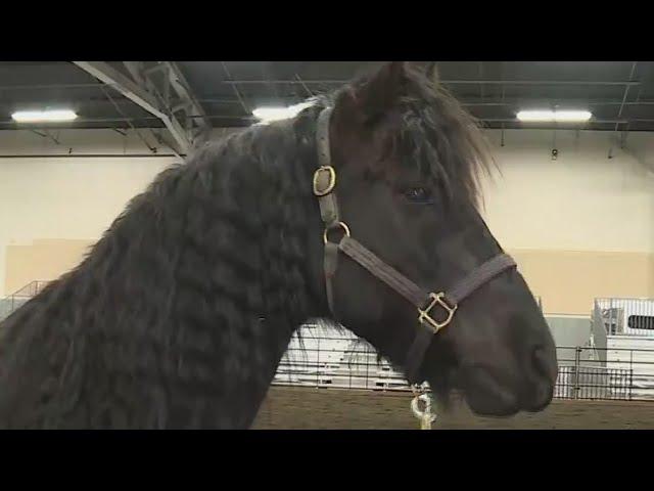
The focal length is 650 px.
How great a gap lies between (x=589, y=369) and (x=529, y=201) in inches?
131

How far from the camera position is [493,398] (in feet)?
3.73

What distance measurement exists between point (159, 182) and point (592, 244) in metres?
10.2

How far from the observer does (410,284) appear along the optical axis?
1147mm

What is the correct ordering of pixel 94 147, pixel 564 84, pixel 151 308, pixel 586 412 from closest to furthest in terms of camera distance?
pixel 151 308, pixel 586 412, pixel 564 84, pixel 94 147

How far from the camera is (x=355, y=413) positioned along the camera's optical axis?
18.5 ft

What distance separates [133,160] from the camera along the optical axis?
1094 centimetres

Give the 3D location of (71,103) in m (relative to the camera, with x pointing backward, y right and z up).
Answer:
(-10.55, -4.16, 2.30)

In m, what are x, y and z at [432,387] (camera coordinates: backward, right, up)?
(-1.24, 0.20, -0.27)

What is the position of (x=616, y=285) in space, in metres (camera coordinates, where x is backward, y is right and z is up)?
(-10.30, 4.60, -0.64)

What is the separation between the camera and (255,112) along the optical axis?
9.65m

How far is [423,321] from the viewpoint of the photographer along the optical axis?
114cm

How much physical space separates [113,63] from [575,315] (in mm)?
7838

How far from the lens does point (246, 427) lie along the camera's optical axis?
1.15 m

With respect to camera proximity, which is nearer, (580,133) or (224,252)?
(224,252)

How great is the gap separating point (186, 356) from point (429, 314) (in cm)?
42

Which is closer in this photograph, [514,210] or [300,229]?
[300,229]

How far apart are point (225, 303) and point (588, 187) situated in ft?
34.0

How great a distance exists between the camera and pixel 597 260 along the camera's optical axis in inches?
407

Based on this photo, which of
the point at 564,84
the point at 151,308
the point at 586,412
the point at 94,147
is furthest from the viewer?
the point at 94,147

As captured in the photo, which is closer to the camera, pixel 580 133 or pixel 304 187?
pixel 304 187

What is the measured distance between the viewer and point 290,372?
53.7 inches

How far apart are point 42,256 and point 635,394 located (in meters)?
9.08
